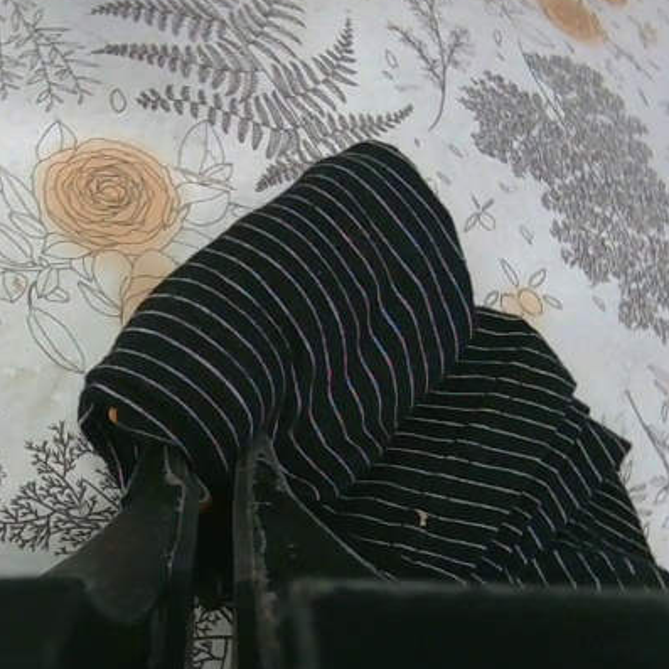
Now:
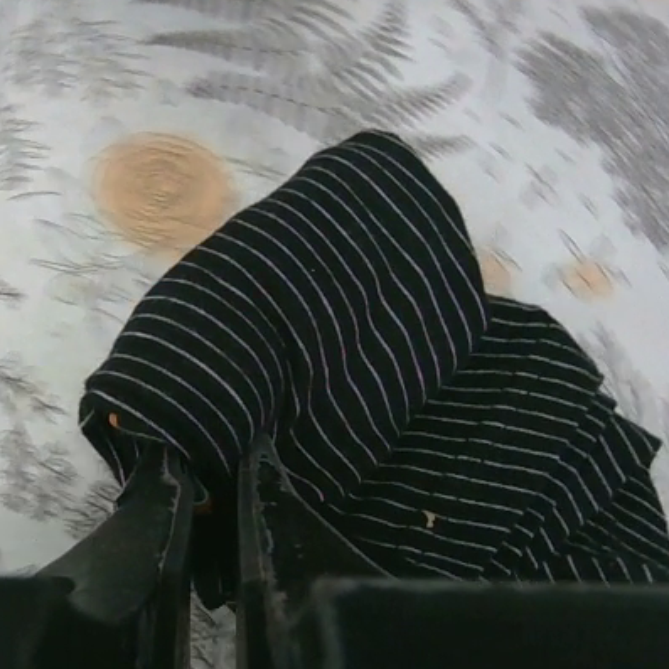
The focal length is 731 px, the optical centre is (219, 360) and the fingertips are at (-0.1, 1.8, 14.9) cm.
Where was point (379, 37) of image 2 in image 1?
[334, 66]
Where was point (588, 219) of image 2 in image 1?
[528, 250]
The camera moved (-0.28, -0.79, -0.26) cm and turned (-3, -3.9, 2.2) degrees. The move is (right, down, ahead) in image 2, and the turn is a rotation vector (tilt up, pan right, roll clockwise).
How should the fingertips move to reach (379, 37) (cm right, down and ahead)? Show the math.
Match in image 1: (334, 66)
Lens distortion: small
Corrected for the turn = (334, 66) rotated by (3, 3.9, -2.2) degrees = (376, 11)
Shift in y = 11 - 37 = -26 px
Pixels from centre = 11 - 360 = -349 px
Depth = (focal length * move down - pixels from centre * move ahead) / shift = (731 * (-0.79) - (-349) * (-0.26)) / (-26) = (-577.49 - 90.74) / (-26) = -668.23 / (-26) = 25.7 cm
Right of the camera = (x - centre x) * depth / focal length = (379 - 219) * 25.7 / 731 = 5.6 cm
Down from the camera = (y - centre y) * depth / focal length = (37 - 360) * 25.7 / 731 = -11.4 cm
From the fingertips = (right, down, depth) - fingertips = (5.6, -11.4, 25.7) - (-0.1, 1.8, 14.9) = (5.7, -13.2, 10.8) cm
Between the fingers? no
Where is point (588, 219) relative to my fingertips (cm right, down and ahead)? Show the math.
Match in image 1: (528, 250)
Lens distortion: small
Corrected for the turn = (528, 250) rotated by (3, 3.9, -2.2) degrees = (586, 193)
Shift in y = 193 - 219 = -26 px
Pixels from centre = 193 - 360 = -167 px
Depth = (focal length * move down - pixels from centre * move ahead) / shift = (731 * (-0.79) - (-167) * (-0.26)) / (-26) = (-577.49 - 43.42) / (-26) = -620.91 / (-26) = 23.9 cm
Right of the camera = (x - centre x) * depth / focal length = (588 - 219) * 23.9 / 731 = 12.1 cm
Down from the camera = (y - centre y) * depth / focal length = (219 - 360) * 23.9 / 731 = -4.6 cm
From the fingertips = (right, down, depth) - fingertips = (12.1, -4.6, 23.9) - (-0.1, 1.8, 14.9) = (12.2, -6.4, 9.0) cm
Between the fingers? no
